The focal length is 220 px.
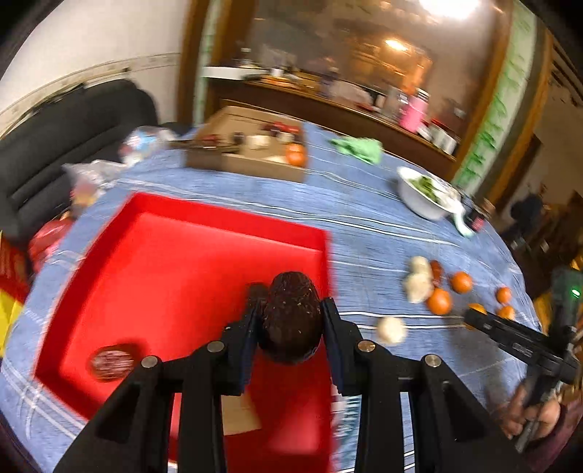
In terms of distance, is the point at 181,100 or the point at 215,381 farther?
the point at 181,100

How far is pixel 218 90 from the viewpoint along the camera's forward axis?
2.873ft

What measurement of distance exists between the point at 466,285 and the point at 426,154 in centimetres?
69.4

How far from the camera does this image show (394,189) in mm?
455

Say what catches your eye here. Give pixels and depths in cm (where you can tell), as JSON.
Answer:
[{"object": "red tray", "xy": [174, 255], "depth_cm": 21.0}, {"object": "small dark red fruit", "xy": [112, 362]}, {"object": "dark avocado", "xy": [292, 319], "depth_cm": 9.9}, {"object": "black sofa", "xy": [54, 146]}]

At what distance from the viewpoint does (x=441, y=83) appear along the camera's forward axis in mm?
621

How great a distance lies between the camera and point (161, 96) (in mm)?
1033

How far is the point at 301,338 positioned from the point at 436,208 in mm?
398

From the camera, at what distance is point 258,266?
0.227 metres

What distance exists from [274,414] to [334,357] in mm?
102

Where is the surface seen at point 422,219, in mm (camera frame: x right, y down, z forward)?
(249, -49, 371)

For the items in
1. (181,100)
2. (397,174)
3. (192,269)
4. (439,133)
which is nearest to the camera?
(192,269)

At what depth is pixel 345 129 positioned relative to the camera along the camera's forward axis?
77.8 cm

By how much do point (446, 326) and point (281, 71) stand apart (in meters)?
1.118

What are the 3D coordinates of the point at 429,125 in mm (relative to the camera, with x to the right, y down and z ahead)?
(610, -527, 742)

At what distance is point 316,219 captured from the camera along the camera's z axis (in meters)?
0.306

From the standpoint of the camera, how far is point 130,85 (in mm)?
658

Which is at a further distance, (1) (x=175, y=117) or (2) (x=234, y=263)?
(1) (x=175, y=117)
